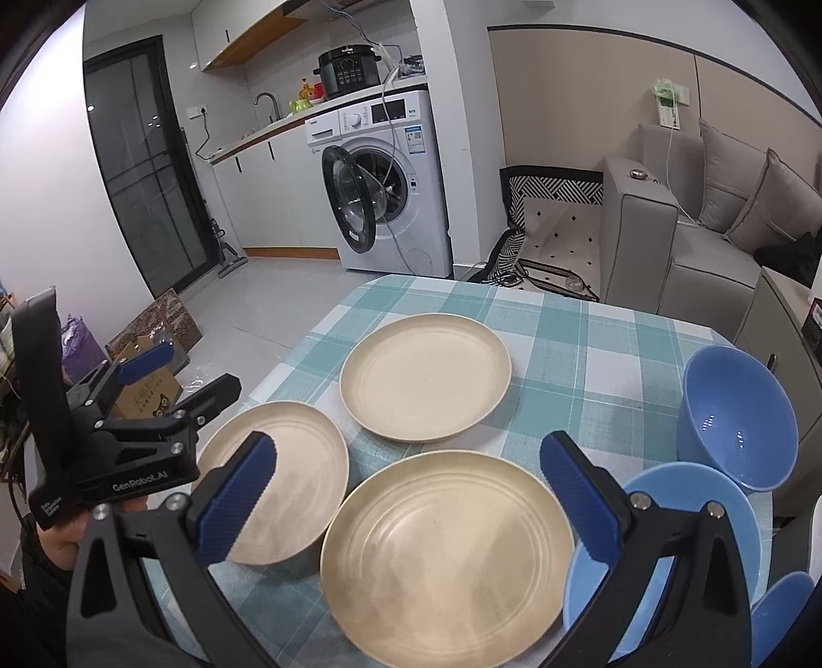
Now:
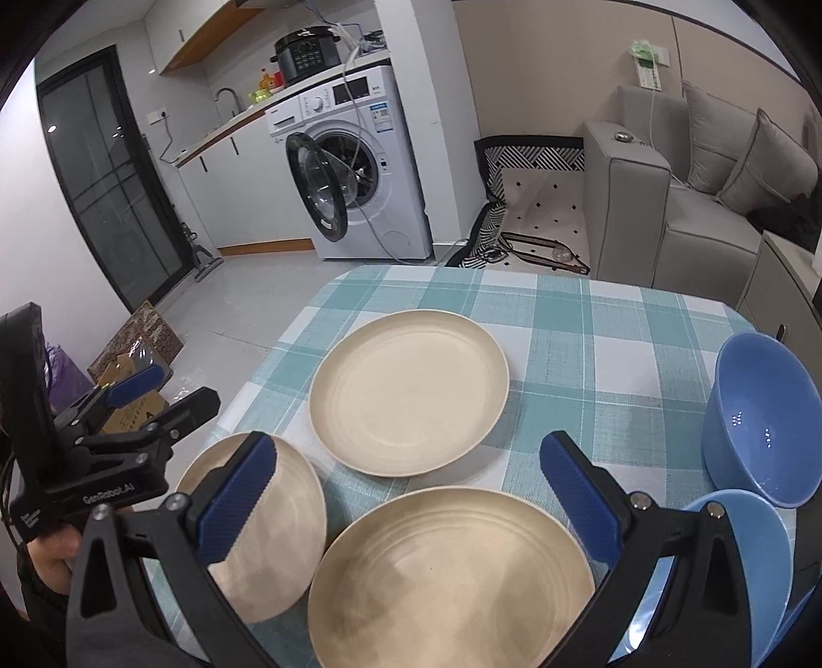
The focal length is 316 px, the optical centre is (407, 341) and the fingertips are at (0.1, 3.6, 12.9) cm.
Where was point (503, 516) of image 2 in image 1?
[497, 481]
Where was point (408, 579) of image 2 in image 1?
[412, 530]
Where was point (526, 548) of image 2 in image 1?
[517, 508]
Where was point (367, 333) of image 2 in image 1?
[394, 329]
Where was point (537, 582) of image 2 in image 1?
[524, 540]
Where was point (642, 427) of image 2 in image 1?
[623, 423]
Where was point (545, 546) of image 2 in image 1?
[532, 508]
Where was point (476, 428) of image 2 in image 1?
[478, 410]
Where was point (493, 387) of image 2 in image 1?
[497, 379]
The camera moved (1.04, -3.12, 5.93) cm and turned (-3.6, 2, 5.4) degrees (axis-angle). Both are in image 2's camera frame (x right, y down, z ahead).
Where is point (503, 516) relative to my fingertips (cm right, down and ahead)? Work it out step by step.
Same point in image 1: (497, 481)
Lens distortion: too large to triangulate
Depth ≈ 19.6 cm
Right of the camera ≈ 6.9 cm
Down from the camera ≈ 12.7 cm
From the fingertips = (right, down, depth) - fingertips = (6.9, 12.7, 19.6) - (0.1, 3.6, 12.9) = (6.8, 9.1, 6.7) cm
Between the fingers? no
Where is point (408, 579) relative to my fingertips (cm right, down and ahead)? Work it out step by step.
Same point in image 1: (412, 530)
Lens distortion: too large to triangulate
Depth ≈ 18.3 cm
Right of the camera ≈ 0.1 cm
Down from the camera ≈ 17.4 cm
From the fingertips = (right, down, depth) - fingertips = (0.1, 17.4, 18.3) - (0.1, 3.6, 12.9) = (0.0, 13.8, 5.4) cm
Between the fingers? no
